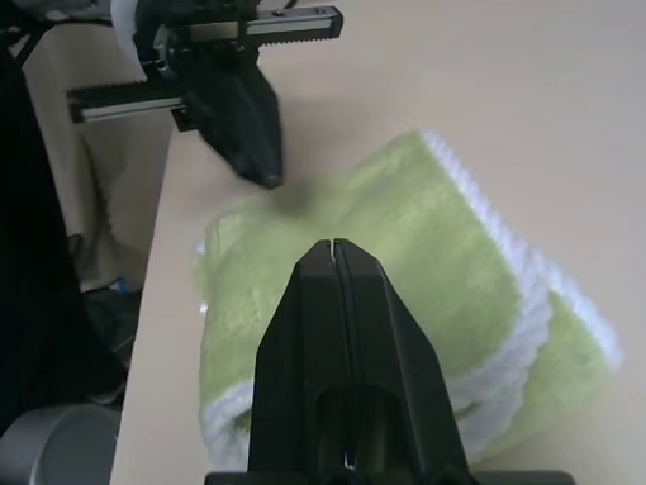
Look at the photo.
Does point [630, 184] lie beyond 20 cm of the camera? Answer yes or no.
Yes
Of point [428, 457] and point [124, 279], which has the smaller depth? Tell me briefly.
Weighing point [428, 457] against point [124, 279] for camera distance, the nearer is point [428, 457].
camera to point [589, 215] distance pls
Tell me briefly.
The camera sees point [589, 215] at a depth of 26.3 cm.
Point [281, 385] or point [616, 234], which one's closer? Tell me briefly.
Between point [616, 234] and point [281, 385], the one more in the foreground is point [281, 385].
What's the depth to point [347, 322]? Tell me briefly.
From where the picture was taken, point [347, 322] is about 9.0 cm away.
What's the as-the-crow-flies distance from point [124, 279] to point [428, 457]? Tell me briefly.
Measured in 3D, the distance from point [124, 279] to point [428, 457] is 127.9 cm.
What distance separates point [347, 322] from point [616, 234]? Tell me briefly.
The segment joining point [347, 322] and point [616, 234] has a length of 21.2 cm.
